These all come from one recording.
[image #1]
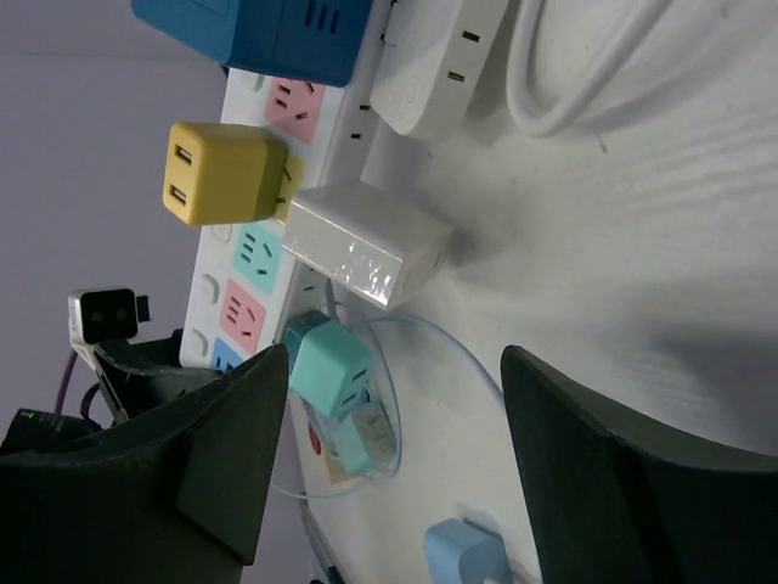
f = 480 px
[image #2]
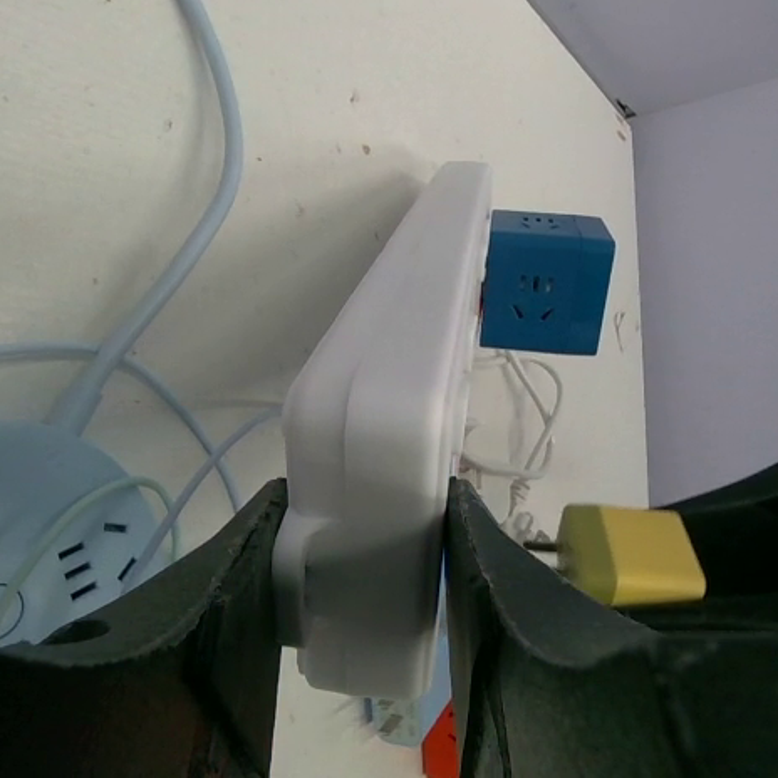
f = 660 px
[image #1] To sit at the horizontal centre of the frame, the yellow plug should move right.
